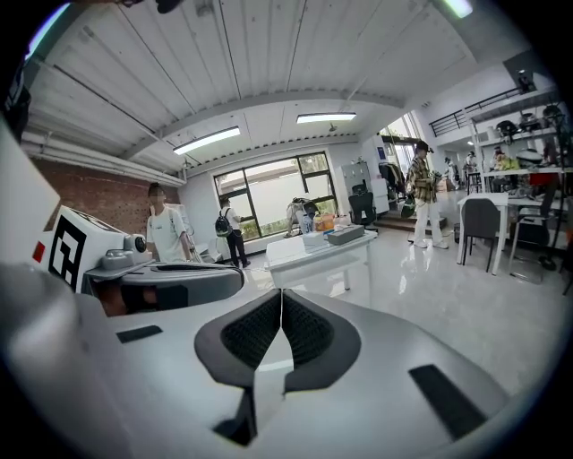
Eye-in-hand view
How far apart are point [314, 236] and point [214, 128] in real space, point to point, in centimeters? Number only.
269.7
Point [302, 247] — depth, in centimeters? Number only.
100.0
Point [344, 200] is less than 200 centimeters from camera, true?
no
